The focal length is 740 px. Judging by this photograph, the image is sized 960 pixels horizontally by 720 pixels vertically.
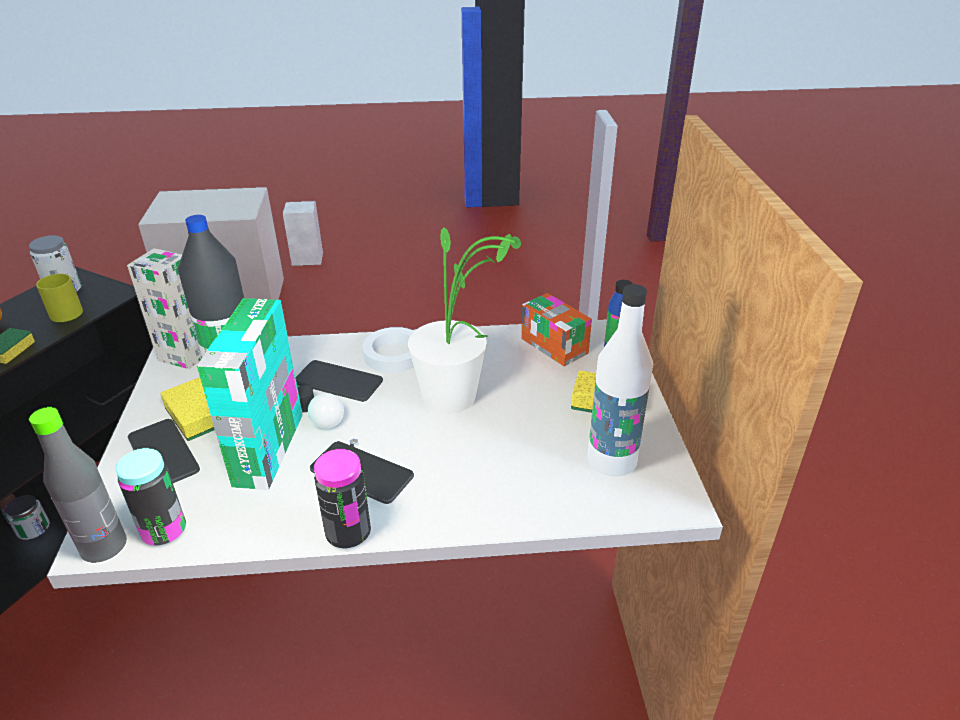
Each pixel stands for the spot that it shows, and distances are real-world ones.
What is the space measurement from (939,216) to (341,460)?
3872mm

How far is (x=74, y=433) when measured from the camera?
79.36 inches

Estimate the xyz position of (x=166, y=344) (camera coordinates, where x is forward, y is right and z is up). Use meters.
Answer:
(1.318, -0.556, 0.027)

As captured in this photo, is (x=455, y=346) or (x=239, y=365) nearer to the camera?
(x=239, y=365)

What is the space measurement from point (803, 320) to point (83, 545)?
37.50 inches

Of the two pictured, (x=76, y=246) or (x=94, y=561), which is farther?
(x=76, y=246)

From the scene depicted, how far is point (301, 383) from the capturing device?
128.8 cm

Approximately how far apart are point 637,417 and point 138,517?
686 mm

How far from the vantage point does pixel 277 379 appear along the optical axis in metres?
1.103

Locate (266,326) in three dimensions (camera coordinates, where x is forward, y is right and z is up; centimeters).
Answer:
(104.8, -30.1, 4.7)

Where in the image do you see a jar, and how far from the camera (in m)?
(150, 496), 0.955 m

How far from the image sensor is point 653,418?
48.01 inches

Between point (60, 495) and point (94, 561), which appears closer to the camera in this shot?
point (60, 495)

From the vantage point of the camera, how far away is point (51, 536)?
211.4cm

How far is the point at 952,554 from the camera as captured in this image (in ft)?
6.735

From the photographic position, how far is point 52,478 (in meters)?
0.904

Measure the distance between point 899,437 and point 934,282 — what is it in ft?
3.836

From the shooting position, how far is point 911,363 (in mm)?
2767
